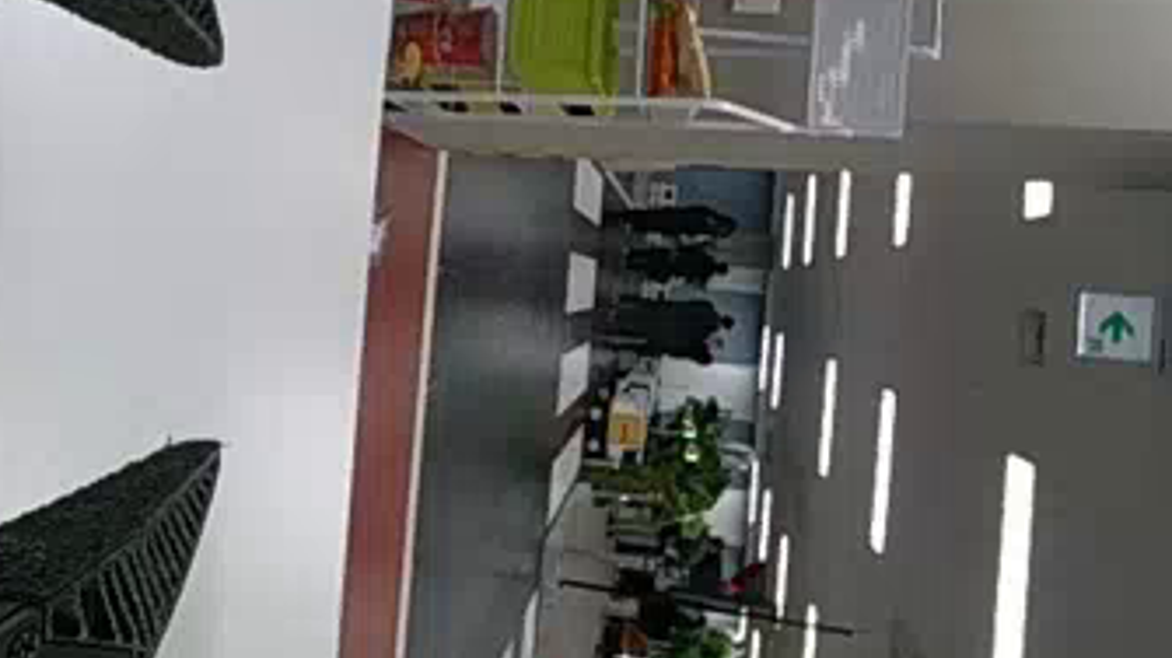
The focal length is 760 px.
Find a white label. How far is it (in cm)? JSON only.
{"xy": [1117, 316], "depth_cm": 267.0}
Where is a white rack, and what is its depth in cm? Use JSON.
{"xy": [561, 124], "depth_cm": 243.0}
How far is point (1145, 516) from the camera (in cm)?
272.1
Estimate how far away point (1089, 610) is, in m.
3.022
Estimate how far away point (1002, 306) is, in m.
4.107
